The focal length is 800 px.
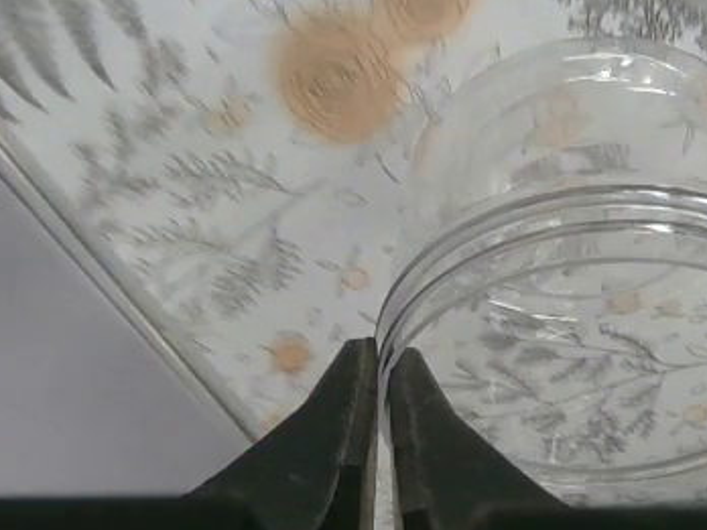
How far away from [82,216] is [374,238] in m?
0.119

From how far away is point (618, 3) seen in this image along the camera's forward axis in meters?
0.246

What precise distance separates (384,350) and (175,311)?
213mm

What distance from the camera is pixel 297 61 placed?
10.84 inches

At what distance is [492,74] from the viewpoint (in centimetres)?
25.8

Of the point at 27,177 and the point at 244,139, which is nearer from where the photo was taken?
the point at 244,139

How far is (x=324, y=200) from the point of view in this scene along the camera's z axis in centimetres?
29.8

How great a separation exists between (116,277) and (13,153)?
0.206 ft

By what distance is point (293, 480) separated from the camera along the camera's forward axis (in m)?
0.083

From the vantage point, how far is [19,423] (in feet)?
0.982

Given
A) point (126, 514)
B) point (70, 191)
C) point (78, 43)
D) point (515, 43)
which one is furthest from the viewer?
point (70, 191)

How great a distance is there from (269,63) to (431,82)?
57mm

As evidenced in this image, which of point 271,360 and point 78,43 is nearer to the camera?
point 78,43

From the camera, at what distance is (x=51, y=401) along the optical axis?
0.315 meters

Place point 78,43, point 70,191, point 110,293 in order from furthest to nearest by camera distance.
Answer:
point 110,293 > point 70,191 > point 78,43

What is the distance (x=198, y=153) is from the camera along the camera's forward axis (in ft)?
0.982

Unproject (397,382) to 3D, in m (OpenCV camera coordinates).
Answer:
(0.007, 0.018, 0.120)

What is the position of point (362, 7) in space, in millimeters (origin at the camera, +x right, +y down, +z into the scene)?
(3, -85, 262)

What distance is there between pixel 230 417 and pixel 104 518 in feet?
1.135

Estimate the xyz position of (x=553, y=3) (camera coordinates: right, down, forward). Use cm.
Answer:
(6.4, -8.3, 25.0)

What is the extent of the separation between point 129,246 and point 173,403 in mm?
81

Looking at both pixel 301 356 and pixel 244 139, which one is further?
pixel 301 356

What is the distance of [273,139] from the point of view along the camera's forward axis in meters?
0.291
